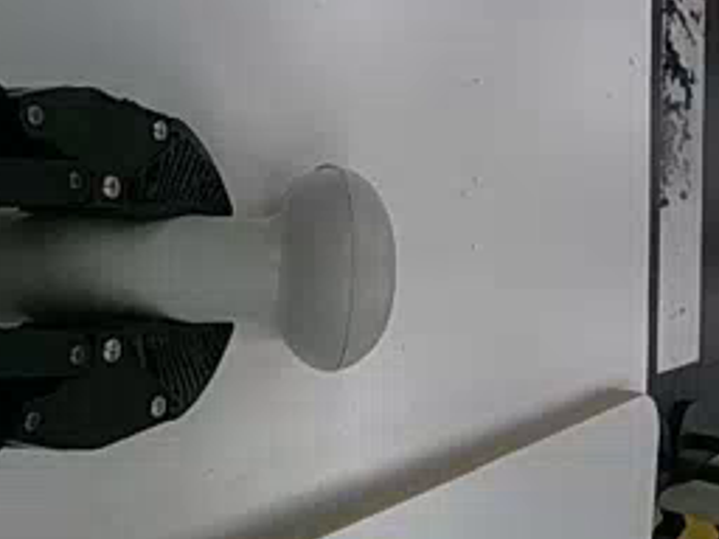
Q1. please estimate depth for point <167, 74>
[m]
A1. 0.22 m from the camera.

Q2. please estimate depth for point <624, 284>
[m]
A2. 0.44 m from the camera.

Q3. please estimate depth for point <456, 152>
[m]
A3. 0.32 m from the camera.

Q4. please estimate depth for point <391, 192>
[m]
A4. 0.29 m from the camera.

